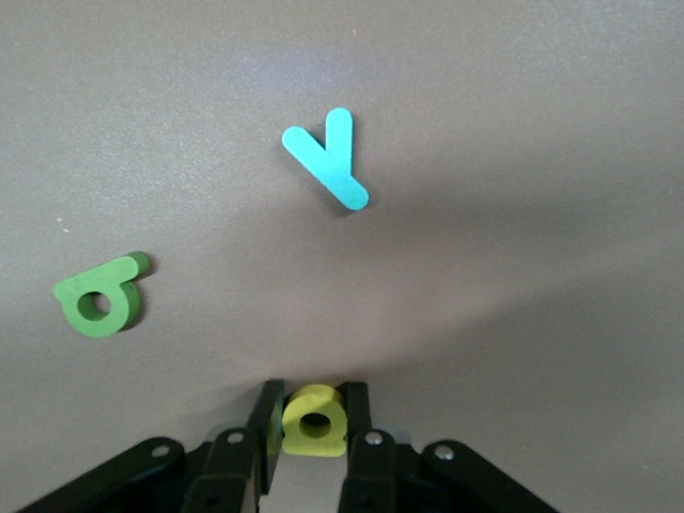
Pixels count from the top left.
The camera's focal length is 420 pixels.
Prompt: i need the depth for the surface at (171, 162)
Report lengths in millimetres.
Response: Somewhere near 142 mm.

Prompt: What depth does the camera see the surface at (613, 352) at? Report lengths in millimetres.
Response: Its depth is about 152 mm.

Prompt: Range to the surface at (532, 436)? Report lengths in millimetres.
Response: That's 158 mm.

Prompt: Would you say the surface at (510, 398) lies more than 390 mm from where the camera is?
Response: no

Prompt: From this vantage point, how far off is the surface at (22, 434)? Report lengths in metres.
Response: Roughly 0.161 m from the viewpoint.

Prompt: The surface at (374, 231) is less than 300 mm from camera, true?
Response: yes

